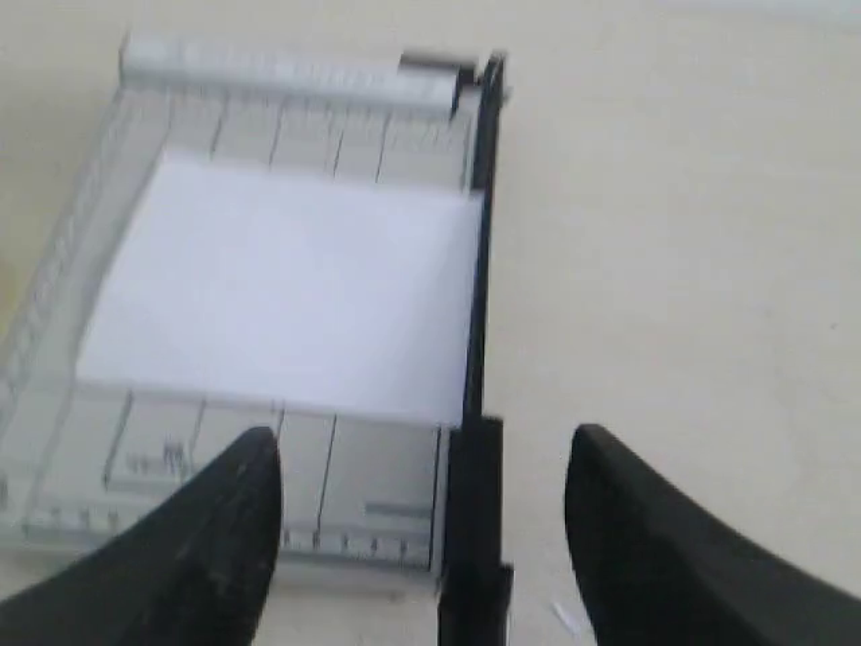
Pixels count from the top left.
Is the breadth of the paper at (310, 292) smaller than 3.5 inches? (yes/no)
no
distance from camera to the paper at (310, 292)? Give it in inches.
11.3 inches
